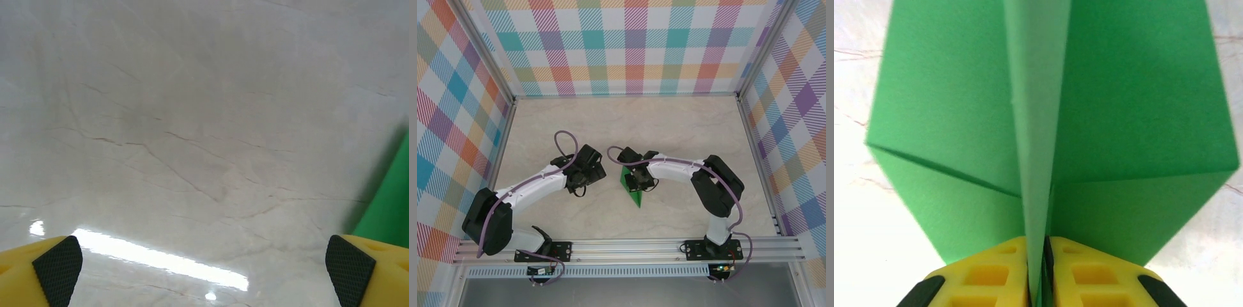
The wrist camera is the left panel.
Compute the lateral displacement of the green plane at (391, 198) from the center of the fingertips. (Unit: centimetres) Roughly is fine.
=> right 14 centimetres
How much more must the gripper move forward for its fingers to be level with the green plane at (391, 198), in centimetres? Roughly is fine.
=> 8 centimetres
